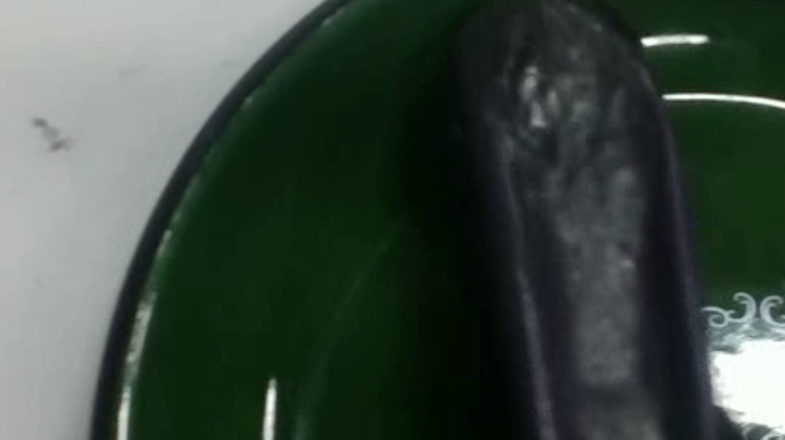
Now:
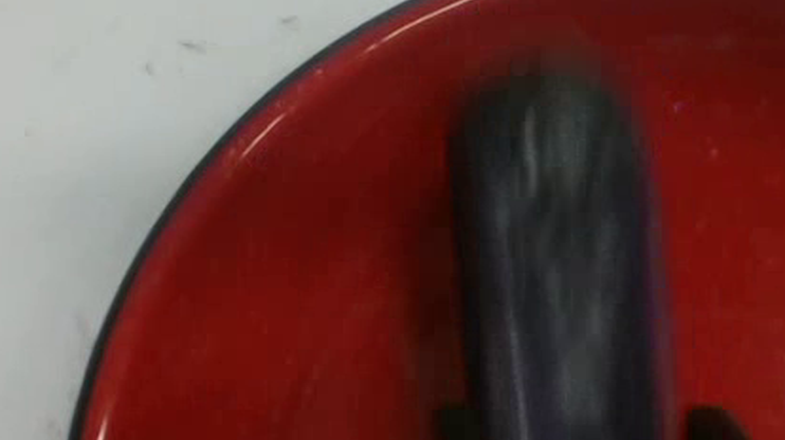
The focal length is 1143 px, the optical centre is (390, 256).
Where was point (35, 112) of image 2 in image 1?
out of view
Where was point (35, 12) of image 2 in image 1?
out of view
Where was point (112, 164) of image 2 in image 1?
out of view
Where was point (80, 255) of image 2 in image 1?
out of view
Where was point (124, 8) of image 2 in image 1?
out of view
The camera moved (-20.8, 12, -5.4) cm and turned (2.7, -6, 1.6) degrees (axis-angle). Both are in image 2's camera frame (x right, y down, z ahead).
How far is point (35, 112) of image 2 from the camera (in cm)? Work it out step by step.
Same point in image 1: out of view, so can't triangulate
Depth ≈ 30.1 cm
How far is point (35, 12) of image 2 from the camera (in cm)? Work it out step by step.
Same point in image 1: out of view, so can't triangulate
Depth ≈ 31.6 cm
